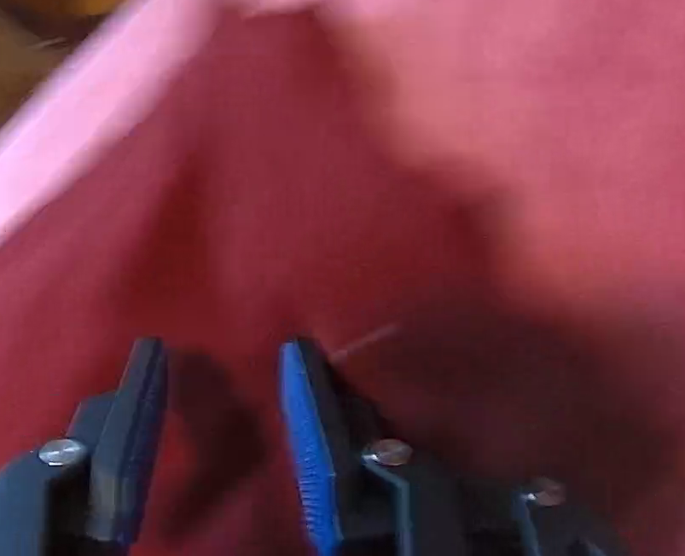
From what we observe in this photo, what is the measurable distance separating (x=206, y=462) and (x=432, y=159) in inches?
3.88

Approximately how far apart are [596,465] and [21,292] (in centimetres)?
18.5

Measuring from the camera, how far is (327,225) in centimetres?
13.7

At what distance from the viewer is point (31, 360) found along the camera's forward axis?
0.487 feet

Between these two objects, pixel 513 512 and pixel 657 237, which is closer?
pixel 513 512

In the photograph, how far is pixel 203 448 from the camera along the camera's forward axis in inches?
4.79

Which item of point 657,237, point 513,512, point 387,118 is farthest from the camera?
point 387,118

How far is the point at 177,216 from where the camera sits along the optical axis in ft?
0.507

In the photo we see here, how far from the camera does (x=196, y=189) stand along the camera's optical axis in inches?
6.20

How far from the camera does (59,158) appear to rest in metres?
0.216

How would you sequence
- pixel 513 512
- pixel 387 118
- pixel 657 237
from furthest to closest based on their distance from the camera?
1. pixel 387 118
2. pixel 657 237
3. pixel 513 512

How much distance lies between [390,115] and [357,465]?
10.8 cm

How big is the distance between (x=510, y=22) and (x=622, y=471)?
13.4cm

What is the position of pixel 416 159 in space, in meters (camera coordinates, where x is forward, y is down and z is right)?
(0.144, -0.032, 0.021)

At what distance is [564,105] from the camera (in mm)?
134

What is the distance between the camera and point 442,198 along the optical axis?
0.133m

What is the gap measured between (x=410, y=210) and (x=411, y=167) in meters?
0.015

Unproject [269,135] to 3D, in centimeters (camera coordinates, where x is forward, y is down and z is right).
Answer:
(15.8, -4.4, -2.2)

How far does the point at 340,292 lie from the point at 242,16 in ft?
0.447

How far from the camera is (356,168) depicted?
14.4cm

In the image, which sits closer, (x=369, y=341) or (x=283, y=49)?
(x=369, y=341)

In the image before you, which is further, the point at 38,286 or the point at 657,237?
the point at 38,286

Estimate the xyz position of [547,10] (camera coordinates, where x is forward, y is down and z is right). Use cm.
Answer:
(14.8, -8.3, 7.2)
